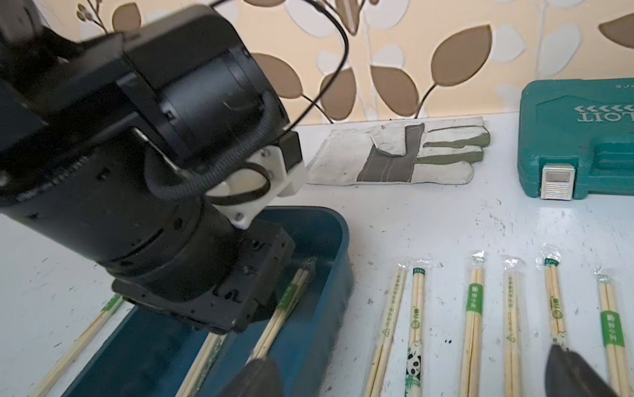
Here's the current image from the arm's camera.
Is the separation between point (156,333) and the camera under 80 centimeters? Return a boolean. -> True
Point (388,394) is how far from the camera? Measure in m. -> 0.282
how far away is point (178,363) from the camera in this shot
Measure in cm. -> 36.9
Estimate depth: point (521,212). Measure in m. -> 0.359
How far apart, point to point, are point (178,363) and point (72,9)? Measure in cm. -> 64.4
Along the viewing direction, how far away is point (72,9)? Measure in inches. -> 28.9
